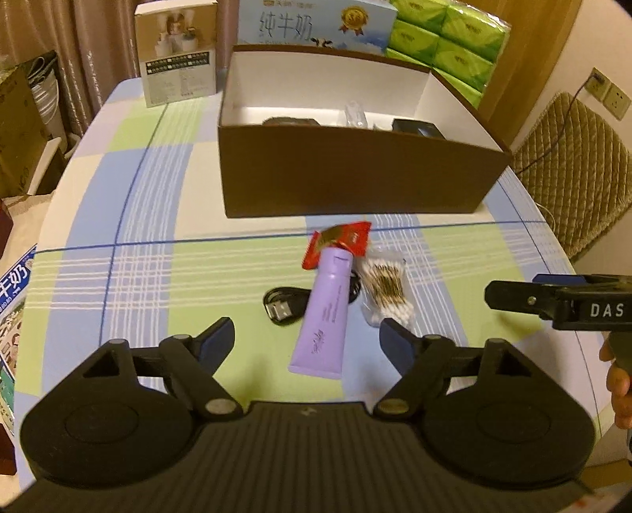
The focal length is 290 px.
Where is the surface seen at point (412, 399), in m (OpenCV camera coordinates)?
(0.025, 0.036, 0.062)

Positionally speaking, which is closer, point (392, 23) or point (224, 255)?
point (224, 255)

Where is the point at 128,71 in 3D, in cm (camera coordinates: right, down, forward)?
(-90.6, -90.5, 107.1)

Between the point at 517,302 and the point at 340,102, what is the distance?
0.440 meters

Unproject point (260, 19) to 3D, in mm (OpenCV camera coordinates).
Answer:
(-82, -405, 393)

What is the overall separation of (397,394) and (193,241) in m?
0.279

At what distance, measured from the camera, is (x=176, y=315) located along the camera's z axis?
25.1 cm

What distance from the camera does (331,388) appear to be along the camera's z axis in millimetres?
234

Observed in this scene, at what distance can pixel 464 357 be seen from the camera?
82 millimetres

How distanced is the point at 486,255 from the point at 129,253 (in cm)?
44.2

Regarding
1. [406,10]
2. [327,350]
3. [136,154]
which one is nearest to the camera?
[327,350]

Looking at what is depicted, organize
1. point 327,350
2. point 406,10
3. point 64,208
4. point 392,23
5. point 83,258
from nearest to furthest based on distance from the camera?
point 327,350 → point 83,258 → point 64,208 → point 392,23 → point 406,10

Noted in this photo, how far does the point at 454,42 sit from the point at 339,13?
266 millimetres

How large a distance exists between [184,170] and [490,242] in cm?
43.4

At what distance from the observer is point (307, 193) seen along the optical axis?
0.306 metres

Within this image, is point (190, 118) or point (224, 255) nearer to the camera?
point (224, 255)

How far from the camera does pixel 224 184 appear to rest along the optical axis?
0.905 ft

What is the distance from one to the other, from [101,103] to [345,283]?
5.240 ft

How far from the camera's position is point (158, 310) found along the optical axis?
25.1 centimetres

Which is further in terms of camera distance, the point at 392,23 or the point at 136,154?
the point at 392,23

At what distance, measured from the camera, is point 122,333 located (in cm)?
23.0

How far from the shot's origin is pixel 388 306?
0.860 ft

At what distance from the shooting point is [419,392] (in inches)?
2.55
